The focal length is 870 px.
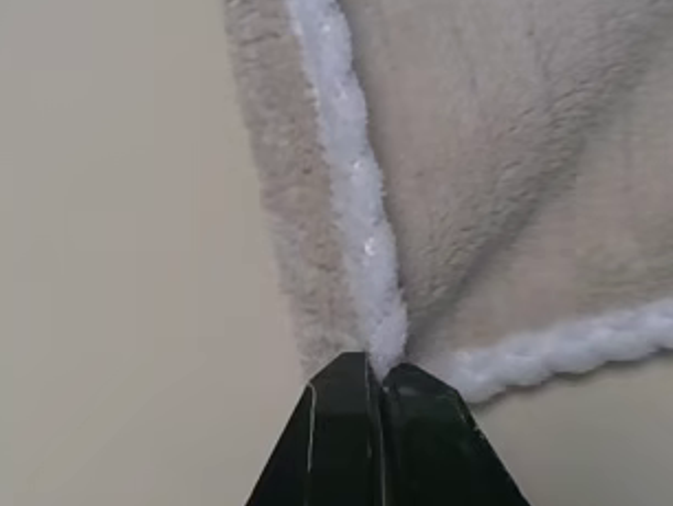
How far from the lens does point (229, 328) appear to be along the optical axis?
0.514 ft

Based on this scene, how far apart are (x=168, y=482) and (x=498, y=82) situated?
90mm

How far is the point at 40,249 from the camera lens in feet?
0.507

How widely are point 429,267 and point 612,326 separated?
0.035 m

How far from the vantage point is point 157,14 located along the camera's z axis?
16.5 cm

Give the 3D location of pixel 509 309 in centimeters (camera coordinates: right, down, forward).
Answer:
(2.9, 1.0, 14.9)

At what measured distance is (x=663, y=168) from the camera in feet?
0.504

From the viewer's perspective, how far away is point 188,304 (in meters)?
0.156

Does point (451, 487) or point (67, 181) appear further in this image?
point (67, 181)

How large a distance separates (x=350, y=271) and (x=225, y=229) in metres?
0.031

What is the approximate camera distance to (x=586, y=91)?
153mm

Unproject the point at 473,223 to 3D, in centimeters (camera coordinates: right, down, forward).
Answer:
(2.3, -0.5, 14.6)

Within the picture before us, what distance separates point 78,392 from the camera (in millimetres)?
151

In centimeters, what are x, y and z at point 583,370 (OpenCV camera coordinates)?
(4.4, 2.1, 15.7)

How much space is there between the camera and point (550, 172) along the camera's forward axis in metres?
0.150

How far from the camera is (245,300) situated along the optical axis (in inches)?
6.21

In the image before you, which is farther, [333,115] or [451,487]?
[333,115]

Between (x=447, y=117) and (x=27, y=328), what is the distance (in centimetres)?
8.3

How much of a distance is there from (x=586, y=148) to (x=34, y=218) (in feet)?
0.323

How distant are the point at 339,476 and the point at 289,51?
0.258 ft
